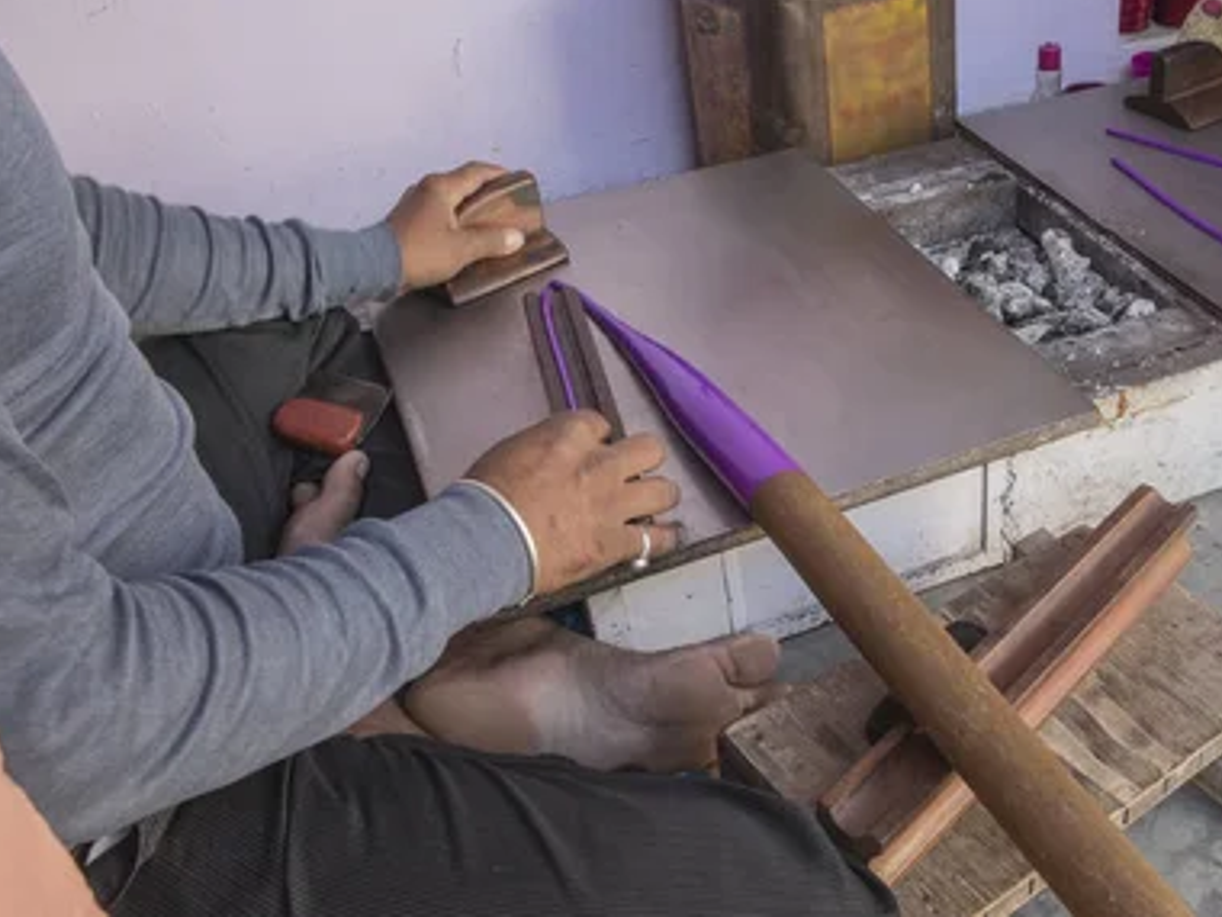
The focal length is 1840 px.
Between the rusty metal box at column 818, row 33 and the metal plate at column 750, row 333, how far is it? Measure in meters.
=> 0.33 metres.
